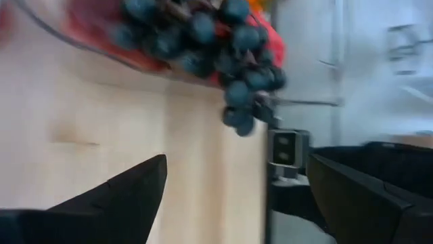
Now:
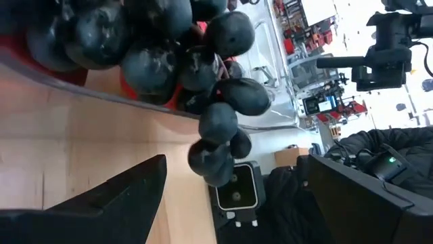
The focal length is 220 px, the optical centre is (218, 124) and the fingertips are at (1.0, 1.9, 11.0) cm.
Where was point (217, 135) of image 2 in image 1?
[233, 101]
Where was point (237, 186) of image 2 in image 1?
[284, 148]
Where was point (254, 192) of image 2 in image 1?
[295, 156]
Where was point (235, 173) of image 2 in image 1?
[285, 137]
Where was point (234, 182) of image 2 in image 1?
[284, 145]
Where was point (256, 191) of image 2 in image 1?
[299, 156]
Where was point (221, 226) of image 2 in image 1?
[271, 177]
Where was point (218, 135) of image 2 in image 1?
[234, 101]
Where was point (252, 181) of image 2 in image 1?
[294, 146]
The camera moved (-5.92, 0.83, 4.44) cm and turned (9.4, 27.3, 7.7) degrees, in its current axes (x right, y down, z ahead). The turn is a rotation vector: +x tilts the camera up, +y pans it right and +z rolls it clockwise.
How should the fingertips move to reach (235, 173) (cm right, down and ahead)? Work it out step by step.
Match in image 1: (285, 137)
Lens distortion: small
Without the rotation = (285, 137) rotated by (-9.4, -27.3, -7.7) degrees = (182, 172)
Parallax in x = 182 − 235 = -53 px
Pixels from centre = 182 − 218 = -36 px
Depth = (focal length × move right − pixels from centre × move ahead) / parallax = (220 × (-5.92) − (-36) × 4.44) / (-53) = (-1302.4 − (-159.84)) / (-53) = -1142.56 / (-53) = 21.6 cm
Right of the camera = (x − centre x) × depth / focal length = (235 − 218) × 21.6 / 220 = 1.7 cm
Down from the camera = (y − centre y) × depth / focal length = (173 − 124) × 21.6 / 220 = 4.8 cm
Offset = (right, down, depth) − fingertips = (1.7, 4.8, 21.6) − (1.0, 1.9, 11.0) = (0.7, 2.9, 10.6) cm
Between the fingers? no
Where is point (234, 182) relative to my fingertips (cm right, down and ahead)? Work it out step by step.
Match in image 1: (284, 145)
Lens distortion: small
Without the rotation = (284, 145) rotated by (-9.4, -27.3, -7.7) degrees = (182, 180)
Parallax in x = 182 − 234 = -52 px
Pixels from centre = 182 − 218 = -36 px
Depth = (focal length × move right − pixels from centre × move ahead) / parallax = (220 × (-5.92) − (-36) × 4.44) / (-52) = (-1302.4 − (-159.84)) / (-52) = -1142.56 / (-52) = 22.0 cm
Right of the camera = (x − centre x) × depth / focal length = (234 − 218) × 22.0 / 220 = 1.6 cm
Down from the camera = (y − centre y) × depth / focal length = (182 − 124) × 22.0 / 220 = 5.8 cm
Offset = (right, down, depth) − fingertips = (1.6, 5.8, 22.0) − (1.0, 1.9, 11.0) = (0.6, 3.9, 11.0) cm
Between the fingers? no
